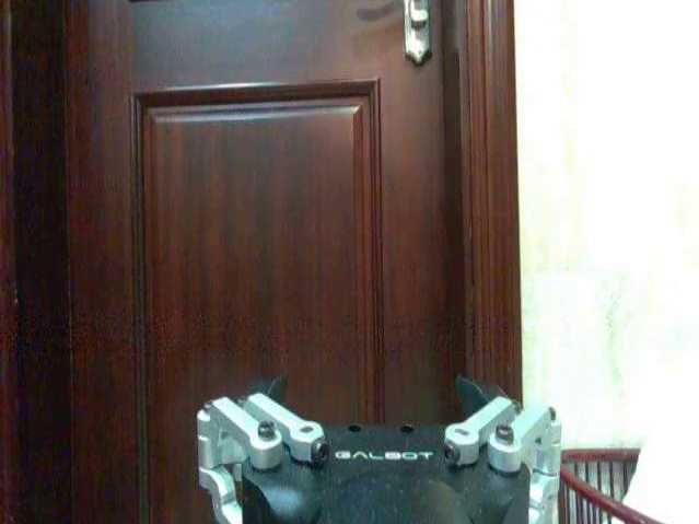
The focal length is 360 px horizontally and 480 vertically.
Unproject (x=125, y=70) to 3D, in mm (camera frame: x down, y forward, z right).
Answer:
(-261, 648, -407)

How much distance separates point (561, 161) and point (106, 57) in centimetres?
78.9

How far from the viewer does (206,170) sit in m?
0.644

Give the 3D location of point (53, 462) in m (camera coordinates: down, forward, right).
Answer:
(0.254, 0.600, -0.501)

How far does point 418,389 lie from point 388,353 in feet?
0.234

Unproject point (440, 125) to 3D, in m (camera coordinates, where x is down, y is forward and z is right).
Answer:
(-0.183, 0.627, 0.162)

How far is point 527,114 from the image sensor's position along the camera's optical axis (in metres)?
0.529

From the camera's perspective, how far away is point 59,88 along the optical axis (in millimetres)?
629

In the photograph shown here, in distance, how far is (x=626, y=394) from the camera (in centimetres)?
51.4

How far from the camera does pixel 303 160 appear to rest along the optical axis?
0.640m

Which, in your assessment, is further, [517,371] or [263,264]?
[263,264]

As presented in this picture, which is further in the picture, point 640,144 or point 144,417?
point 144,417

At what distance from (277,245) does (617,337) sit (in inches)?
21.83

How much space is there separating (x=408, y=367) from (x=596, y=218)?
13.53 inches

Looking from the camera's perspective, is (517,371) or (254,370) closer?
(517,371)

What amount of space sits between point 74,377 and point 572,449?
834mm

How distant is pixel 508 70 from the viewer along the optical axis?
510 mm

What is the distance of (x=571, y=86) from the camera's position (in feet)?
1.734

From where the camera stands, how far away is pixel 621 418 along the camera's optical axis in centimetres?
51.3

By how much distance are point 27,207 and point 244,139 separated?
34.6 centimetres

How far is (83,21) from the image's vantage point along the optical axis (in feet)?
2.135
